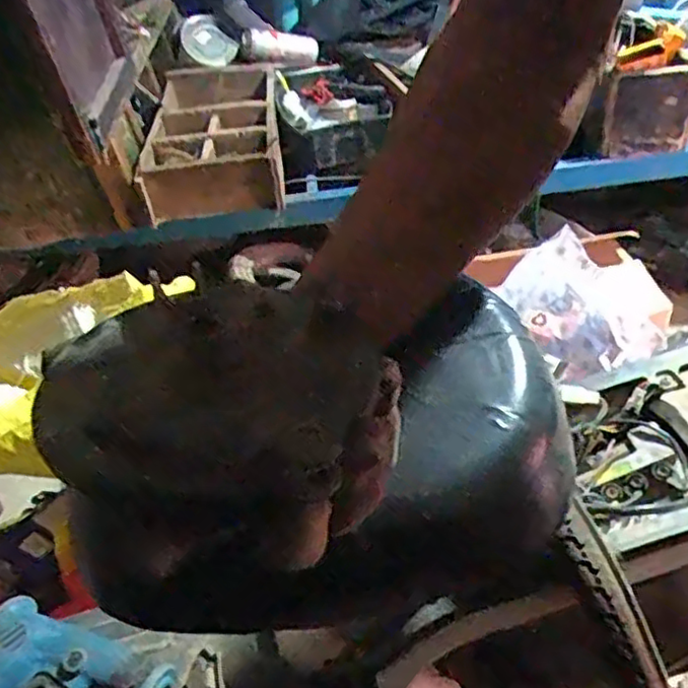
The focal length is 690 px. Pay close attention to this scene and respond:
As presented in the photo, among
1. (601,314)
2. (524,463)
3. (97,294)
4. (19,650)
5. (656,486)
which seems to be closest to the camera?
(524,463)

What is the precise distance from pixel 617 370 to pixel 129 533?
0.952 meters

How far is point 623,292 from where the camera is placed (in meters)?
1.164

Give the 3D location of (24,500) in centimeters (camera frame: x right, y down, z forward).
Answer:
(-54.5, 26.8, 117.2)

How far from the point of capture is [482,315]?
39.2 cm

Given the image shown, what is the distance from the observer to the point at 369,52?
5.120 feet

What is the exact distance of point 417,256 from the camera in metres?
0.395

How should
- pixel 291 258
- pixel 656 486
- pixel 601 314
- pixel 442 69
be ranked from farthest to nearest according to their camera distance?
1. pixel 291 258
2. pixel 601 314
3. pixel 656 486
4. pixel 442 69

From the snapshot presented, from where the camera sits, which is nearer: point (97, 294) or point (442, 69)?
point (442, 69)

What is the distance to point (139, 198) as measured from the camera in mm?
1148

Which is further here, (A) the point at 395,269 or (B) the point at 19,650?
(B) the point at 19,650

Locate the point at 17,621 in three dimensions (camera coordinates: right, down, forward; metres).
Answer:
(-0.286, 0.243, 0.602)

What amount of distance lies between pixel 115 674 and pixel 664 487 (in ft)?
1.492

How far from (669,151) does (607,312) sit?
34.4cm

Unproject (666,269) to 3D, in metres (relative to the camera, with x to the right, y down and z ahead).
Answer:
(0.729, -0.169, 1.553)

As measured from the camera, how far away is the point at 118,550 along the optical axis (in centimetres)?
34.9

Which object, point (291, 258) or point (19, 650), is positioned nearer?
point (19, 650)

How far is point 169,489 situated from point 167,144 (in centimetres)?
99.0

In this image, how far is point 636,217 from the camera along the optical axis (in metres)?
1.556

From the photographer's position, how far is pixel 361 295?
0.380 metres

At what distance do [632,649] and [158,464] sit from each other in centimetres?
28.8

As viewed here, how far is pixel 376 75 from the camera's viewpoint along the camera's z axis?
4.855 feet

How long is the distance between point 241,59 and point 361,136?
0.410m
